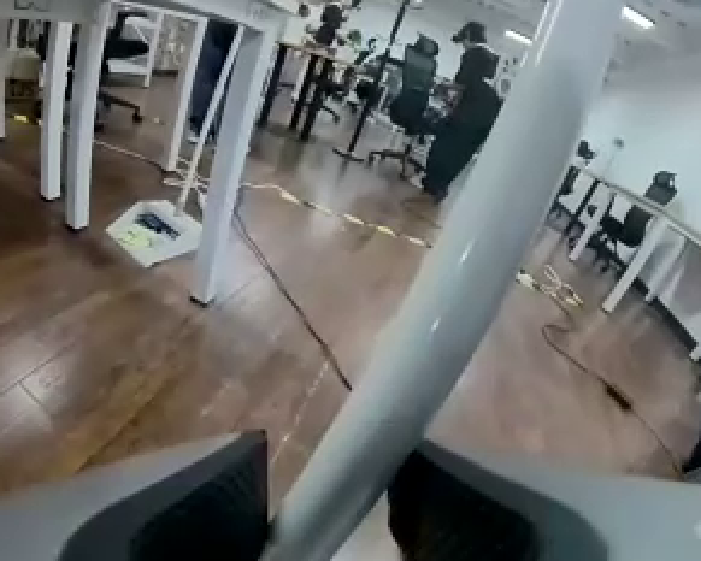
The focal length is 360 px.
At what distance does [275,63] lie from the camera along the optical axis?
2.869m

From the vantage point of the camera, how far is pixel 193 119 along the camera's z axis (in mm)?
2261

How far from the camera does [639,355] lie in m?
1.868

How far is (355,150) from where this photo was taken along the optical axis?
10.959 ft

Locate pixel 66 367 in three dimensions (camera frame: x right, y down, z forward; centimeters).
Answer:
(-58.5, 19.0, 62.4)

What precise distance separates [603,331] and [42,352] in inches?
99.28

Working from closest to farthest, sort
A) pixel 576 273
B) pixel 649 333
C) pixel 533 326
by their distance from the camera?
pixel 533 326
pixel 649 333
pixel 576 273

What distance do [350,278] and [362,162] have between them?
6.488ft

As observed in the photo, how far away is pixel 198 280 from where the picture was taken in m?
0.905

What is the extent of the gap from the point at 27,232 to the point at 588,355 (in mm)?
2309

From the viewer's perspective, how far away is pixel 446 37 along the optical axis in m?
4.415

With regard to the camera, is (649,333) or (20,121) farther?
(649,333)

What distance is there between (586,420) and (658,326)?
219.1 cm

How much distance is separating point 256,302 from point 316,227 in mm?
664

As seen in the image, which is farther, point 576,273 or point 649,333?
point 576,273

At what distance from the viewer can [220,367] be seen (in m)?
0.803

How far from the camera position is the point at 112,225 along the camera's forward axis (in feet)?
3.420

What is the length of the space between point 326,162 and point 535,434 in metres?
2.243

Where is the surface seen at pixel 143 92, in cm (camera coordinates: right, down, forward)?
(-180.2, -164.5, 266.1)

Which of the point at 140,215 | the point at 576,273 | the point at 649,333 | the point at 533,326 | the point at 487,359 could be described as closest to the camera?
the point at 140,215

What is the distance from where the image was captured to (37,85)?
66.27 inches

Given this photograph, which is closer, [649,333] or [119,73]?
[649,333]

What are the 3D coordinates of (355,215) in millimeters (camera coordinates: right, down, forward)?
(28, -347, 1920)
